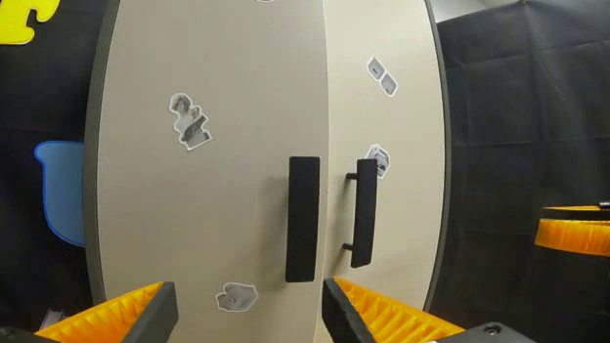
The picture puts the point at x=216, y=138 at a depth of 10 inches.
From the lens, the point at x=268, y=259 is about 11 inches away.
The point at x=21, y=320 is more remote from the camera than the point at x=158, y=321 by 15 inches.
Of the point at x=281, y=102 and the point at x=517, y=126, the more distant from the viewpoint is the point at x=517, y=126.
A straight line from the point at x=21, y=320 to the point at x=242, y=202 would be 35 inches long.
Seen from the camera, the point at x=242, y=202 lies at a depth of 11 inches.
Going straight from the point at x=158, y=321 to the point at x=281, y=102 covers 9 inches.
